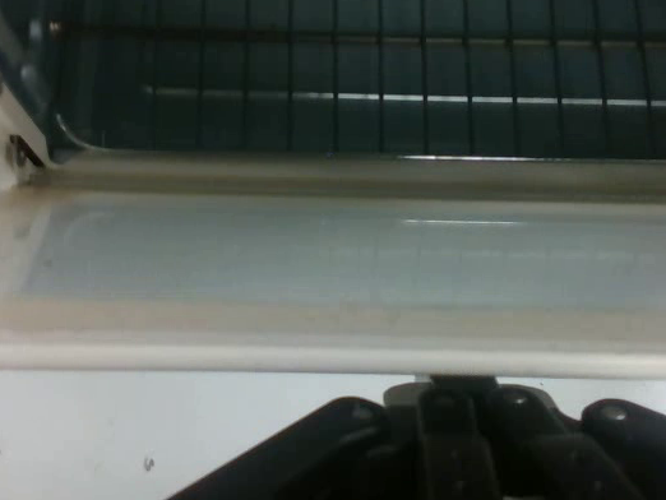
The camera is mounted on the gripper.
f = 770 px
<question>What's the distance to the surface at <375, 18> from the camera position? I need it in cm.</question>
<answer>42.0 centimeters or so.</answer>
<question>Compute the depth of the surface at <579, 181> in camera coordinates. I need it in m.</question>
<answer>Depth: 0.385 meters.</answer>
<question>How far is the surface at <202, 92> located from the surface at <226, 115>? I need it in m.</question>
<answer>Around 0.018 meters, point to point.</answer>
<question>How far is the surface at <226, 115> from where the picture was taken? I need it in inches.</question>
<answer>The depth is 16.1 inches.</answer>
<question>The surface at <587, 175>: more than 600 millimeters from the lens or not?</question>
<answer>No.</answer>
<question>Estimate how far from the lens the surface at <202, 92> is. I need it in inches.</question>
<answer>It's 16.1 inches away.</answer>
